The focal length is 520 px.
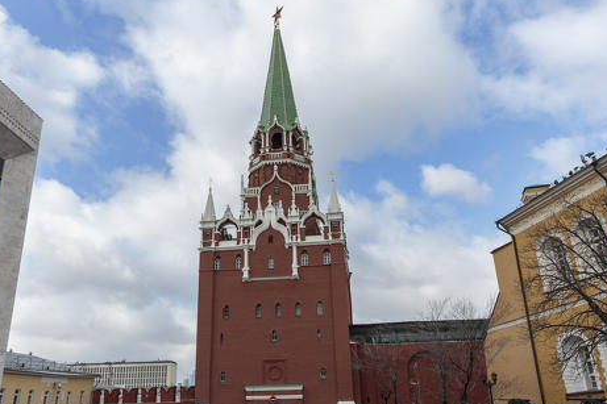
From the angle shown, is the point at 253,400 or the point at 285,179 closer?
the point at 253,400

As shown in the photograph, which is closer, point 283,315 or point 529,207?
point 529,207

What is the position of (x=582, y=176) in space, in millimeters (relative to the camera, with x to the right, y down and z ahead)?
(12927, -1148, 24708)

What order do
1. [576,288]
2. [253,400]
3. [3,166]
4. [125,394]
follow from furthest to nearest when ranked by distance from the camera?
[125,394], [253,400], [3,166], [576,288]

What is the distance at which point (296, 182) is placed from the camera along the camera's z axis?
165 ft

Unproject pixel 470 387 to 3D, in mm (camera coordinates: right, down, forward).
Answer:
(12090, 13475, 37867)

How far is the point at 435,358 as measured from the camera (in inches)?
1446

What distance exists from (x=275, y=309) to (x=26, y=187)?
20618mm

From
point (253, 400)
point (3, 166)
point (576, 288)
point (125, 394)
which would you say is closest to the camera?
point (576, 288)

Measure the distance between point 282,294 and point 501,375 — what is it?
17067mm

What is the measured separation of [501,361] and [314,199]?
81.9 ft

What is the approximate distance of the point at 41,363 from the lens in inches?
1911

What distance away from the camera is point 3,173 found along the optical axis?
26930 mm

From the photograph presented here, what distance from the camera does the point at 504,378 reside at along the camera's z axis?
3003 cm

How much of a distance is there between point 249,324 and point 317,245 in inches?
331

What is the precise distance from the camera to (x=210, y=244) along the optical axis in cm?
4286

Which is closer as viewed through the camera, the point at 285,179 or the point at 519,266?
the point at 519,266

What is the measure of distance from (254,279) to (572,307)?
23.6 meters

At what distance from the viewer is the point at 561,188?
2588cm

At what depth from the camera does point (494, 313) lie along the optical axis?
3147 centimetres

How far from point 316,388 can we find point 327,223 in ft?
43.4

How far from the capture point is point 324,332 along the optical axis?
39755 mm

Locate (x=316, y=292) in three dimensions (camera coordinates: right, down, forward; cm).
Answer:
(101, 721, 4098)
